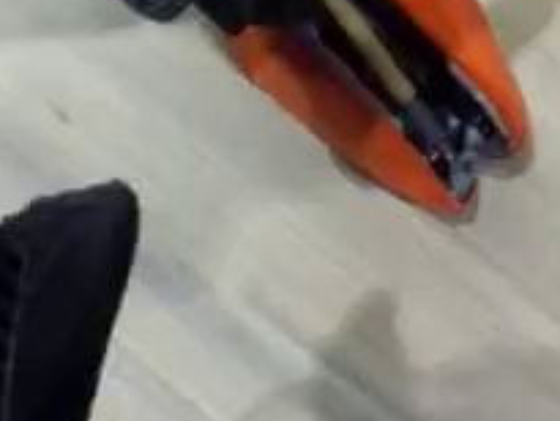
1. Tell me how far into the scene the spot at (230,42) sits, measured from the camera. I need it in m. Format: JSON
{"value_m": 0.531}
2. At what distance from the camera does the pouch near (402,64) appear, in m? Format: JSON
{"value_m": 0.445}
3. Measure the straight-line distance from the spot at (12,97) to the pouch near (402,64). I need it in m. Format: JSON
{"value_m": 0.222}
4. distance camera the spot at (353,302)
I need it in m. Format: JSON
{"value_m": 0.517}
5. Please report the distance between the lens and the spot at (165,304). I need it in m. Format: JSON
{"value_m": 0.528}
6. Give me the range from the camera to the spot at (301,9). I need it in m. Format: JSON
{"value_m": 0.435}
